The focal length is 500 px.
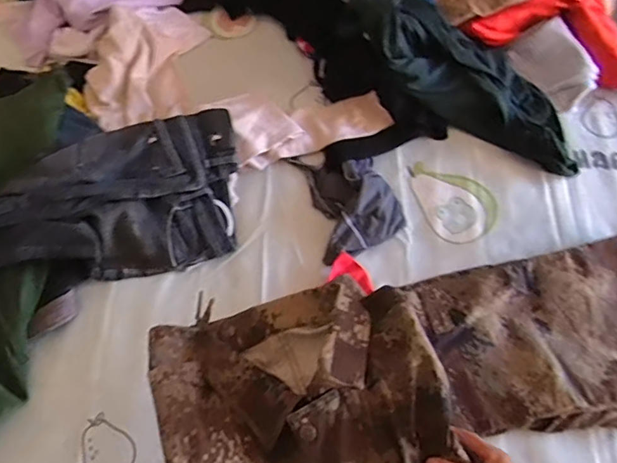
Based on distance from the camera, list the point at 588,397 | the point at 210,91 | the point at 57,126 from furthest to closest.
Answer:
the point at 210,91
the point at 57,126
the point at 588,397

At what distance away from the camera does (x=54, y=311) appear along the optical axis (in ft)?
2.711

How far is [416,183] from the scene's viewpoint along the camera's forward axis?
1003mm

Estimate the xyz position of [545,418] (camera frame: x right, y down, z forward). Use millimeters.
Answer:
(349, 275, 786)

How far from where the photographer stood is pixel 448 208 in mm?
987

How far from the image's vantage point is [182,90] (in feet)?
3.577

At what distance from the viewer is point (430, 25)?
0.982 metres

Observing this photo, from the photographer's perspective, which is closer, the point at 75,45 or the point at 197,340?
the point at 197,340

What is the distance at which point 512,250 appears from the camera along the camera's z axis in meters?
0.929

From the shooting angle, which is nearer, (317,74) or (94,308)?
(94,308)

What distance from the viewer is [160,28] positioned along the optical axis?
1.125 m

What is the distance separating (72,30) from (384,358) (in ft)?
3.326

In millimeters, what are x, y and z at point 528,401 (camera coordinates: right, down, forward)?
(330, 255, 797)

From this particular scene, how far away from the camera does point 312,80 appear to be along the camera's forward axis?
110.1cm

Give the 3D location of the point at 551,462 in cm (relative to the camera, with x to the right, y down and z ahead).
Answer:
(35.7, 33.9, 78.8)

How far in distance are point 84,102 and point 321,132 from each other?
49.8cm

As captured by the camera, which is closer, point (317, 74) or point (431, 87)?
point (431, 87)

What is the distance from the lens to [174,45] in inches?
43.75

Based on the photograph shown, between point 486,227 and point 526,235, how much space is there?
0.222 ft

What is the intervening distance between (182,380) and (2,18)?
1.080 meters

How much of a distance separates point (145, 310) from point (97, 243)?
0.144 m

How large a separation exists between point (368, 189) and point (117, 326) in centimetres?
50.5

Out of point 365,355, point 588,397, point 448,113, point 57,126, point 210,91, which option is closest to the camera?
point 365,355
